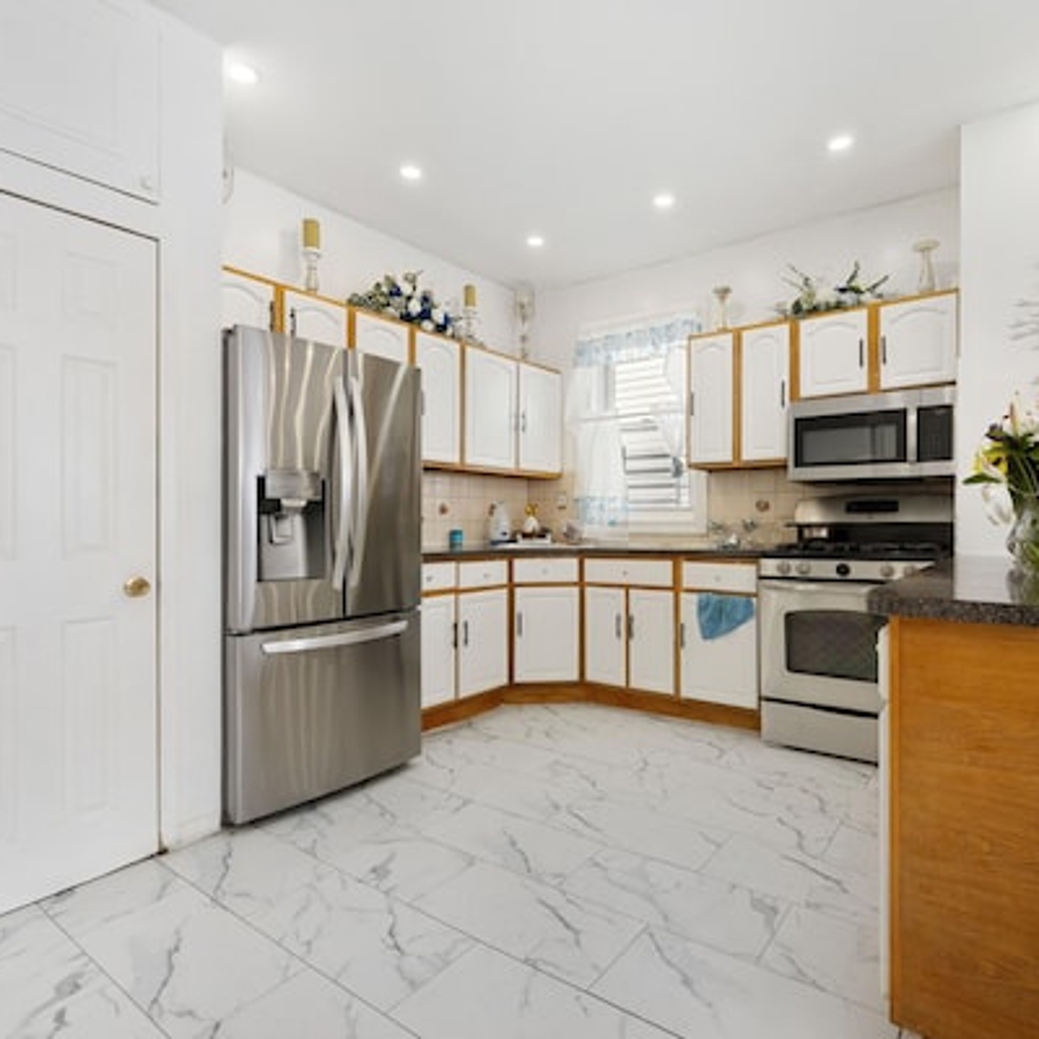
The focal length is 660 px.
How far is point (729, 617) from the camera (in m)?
3.43
